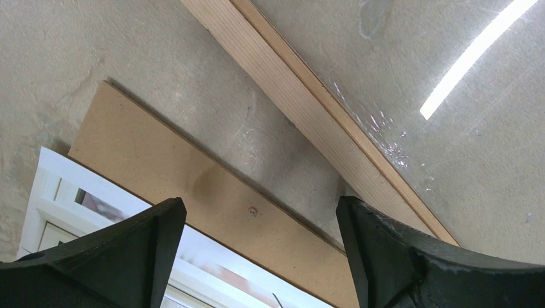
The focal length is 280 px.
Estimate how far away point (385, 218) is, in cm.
10.7
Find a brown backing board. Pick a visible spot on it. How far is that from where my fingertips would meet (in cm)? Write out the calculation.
Where the fingertips would meet: pixel (262, 203), depth ~ 14.8 cm
Brown backing board: pixel (231, 18), depth ~ 12.1 cm
Forward = object depth - fingertip depth = 12.1 - 14.8 = -2.7 cm
Right of the fingertips ~ -1.2 cm
Down from the fingertips ~ -8.6 cm
Total distance = sqrt(forward**2 + right**2 + down**2) = sqrt((-2.7)**2 + (-1.2)**2 + (-8.6)**2) = 9.1 cm
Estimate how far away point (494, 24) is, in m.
0.115
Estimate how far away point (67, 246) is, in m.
0.083
